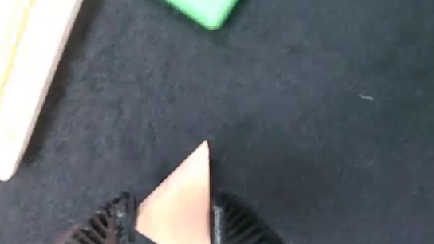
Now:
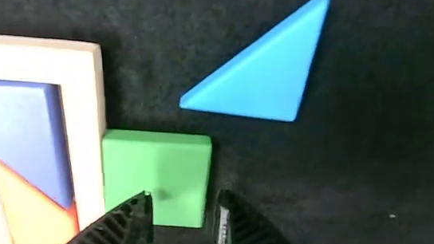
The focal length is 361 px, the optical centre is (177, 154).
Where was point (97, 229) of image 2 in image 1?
on the gripper
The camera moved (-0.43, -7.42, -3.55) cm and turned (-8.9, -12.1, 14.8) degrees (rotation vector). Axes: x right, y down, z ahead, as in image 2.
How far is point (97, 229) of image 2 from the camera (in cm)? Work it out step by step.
Match in image 1: it moves with the camera, so can't triangulate
Depth ≈ 10.8 cm
